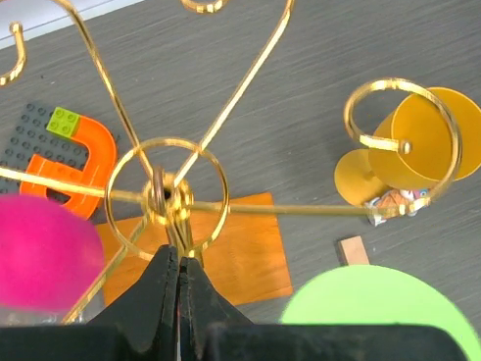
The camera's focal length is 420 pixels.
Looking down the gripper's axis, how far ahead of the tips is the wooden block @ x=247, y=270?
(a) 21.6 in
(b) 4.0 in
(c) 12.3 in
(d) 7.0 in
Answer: (d) 7.0 in
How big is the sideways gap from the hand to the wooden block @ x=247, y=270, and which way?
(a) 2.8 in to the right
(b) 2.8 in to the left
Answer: (a) 2.8 in to the right
